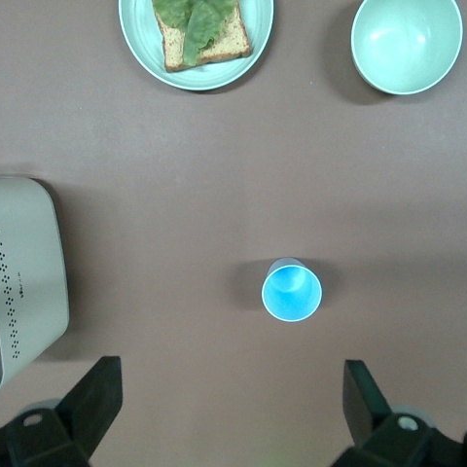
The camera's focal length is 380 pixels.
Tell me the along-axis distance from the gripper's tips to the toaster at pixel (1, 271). 254 millimetres.
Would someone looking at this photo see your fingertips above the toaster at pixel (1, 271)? No.
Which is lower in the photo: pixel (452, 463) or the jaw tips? Pixel (452, 463).
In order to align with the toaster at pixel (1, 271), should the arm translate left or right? Left.
